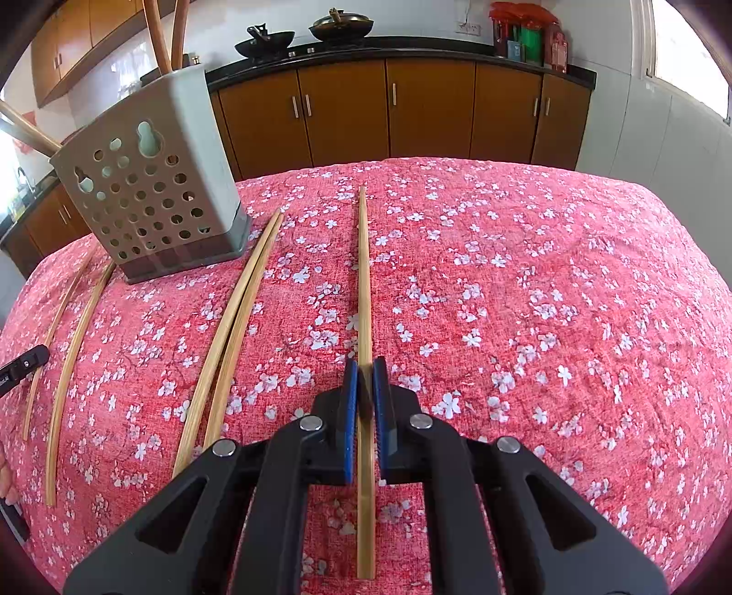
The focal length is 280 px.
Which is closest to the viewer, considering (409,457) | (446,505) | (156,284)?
(446,505)

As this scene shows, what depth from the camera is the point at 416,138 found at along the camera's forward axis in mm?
1198

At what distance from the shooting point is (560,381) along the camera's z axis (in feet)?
0.373

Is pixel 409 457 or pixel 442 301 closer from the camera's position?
pixel 409 457

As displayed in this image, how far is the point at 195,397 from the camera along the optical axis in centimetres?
11.8

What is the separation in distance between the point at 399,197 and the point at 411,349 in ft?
0.487

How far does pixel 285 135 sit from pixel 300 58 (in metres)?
0.388

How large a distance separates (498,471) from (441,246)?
6.16 inches

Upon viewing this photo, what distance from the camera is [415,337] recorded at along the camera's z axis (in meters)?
0.142

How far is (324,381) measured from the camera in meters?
0.129

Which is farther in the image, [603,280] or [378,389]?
[603,280]

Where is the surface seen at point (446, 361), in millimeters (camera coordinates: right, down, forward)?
(39, 31, 130)

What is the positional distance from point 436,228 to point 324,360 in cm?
12.8

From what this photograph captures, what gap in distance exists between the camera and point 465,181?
0.828ft

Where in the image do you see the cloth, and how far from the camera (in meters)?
[549,298], 0.152 meters

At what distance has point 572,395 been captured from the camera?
0.108 meters

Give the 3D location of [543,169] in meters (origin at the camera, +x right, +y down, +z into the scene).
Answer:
(0.230, -0.166, 0.284)

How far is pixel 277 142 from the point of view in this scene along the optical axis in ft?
3.792
